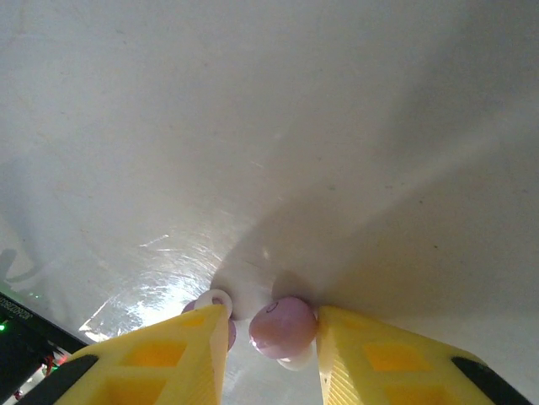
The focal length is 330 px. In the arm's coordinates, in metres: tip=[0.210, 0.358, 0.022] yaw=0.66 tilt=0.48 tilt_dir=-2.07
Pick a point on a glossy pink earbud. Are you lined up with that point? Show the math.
Glossy pink earbud: at (283, 326)
Where the gripper would land: (272, 321)
Error right in the picture ≈ 0.004 m
Error up in the picture ≈ 0.007 m
Picture right, in the arm's axes = (cos(yaw), sin(yaw)) = (cos(0.66), sin(0.66)) = (0.790, 0.613)
Picture up, in the arm's axes = (-sin(yaw), cos(yaw)) = (-0.613, 0.790)
Move = error right × picture right + error up × picture up = 0.004 × (0.790, 0.613) + 0.007 × (-0.613, 0.790) = (-0.001, 0.008) m
Goal = tip + move = (0.210, 0.358) + (-0.001, 0.008) = (0.209, 0.366) m
Distance to move = √((-0.001)² + 0.008²) = 0.008 m
Lined up (within 0.02 m)? 0.008 < 0.02, so yes
